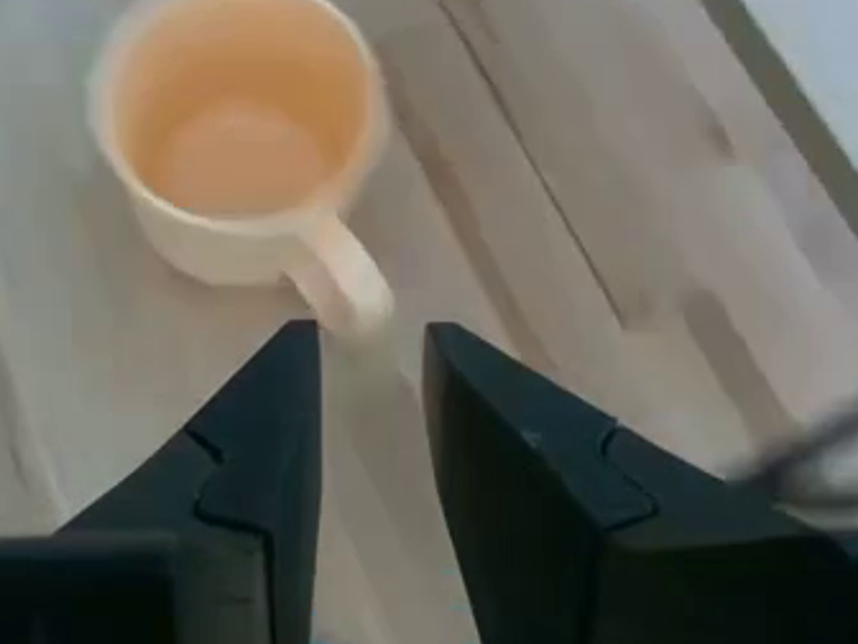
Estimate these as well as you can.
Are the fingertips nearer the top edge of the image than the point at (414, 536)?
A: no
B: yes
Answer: B
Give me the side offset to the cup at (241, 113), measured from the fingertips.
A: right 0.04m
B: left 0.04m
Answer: B
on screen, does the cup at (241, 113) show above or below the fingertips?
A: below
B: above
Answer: B
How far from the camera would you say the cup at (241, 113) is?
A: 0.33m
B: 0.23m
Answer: A
